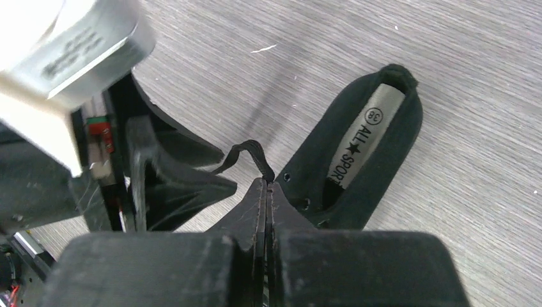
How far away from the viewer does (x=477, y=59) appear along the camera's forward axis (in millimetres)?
198

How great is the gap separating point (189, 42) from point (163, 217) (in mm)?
196

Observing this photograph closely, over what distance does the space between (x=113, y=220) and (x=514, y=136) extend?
0.263m

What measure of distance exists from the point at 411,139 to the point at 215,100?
181 millimetres

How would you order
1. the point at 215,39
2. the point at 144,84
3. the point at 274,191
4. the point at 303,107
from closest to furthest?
the point at 274,191
the point at 303,107
the point at 215,39
the point at 144,84

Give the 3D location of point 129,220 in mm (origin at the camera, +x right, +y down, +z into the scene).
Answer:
(-78, 36, 149)

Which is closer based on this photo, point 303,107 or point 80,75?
point 80,75

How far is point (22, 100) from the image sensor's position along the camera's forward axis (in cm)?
9.2

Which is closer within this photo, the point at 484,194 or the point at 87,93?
the point at 87,93

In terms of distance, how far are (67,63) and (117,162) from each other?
63 mm

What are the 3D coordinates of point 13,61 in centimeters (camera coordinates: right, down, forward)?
(-7.8, -2.8, 8.2)

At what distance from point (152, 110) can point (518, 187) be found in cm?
25.6

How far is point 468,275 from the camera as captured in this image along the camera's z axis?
0.205 meters

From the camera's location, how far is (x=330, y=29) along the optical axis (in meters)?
0.234

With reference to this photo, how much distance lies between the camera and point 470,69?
0.200m

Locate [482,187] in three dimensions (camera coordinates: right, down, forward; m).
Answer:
(0.153, 0.024, 0.200)

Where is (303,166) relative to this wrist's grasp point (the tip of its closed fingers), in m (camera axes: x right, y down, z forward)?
(0.026, -0.008, 0.049)

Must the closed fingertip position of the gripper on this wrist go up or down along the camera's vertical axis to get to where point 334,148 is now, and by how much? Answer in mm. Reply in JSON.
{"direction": "up", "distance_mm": 21}

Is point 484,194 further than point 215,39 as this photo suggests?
No

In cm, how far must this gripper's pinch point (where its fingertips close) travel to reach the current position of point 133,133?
7.0

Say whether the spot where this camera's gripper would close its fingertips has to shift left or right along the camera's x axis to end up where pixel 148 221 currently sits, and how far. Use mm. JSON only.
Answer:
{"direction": "left", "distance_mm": 65}

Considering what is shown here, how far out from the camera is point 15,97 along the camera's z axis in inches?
3.56

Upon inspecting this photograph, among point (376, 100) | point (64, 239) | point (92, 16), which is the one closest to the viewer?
point (92, 16)

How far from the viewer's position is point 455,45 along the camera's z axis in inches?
7.98

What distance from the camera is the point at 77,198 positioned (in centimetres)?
12.6

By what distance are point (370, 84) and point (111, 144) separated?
0.466 ft

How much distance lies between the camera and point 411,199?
217mm
